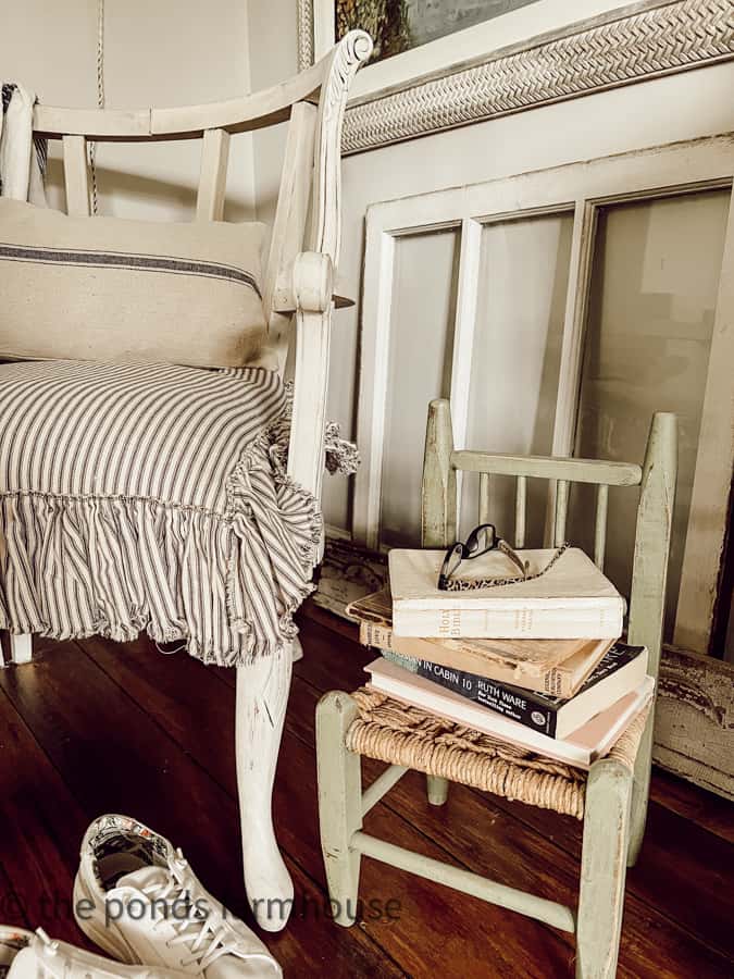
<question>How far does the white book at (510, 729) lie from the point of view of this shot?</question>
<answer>77.1 cm.</answer>
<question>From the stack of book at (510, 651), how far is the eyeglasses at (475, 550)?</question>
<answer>15.2 cm.</answer>
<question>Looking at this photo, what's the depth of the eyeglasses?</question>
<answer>88.5 cm.</answer>
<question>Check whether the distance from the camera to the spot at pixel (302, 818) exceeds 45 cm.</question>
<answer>Yes.</answer>
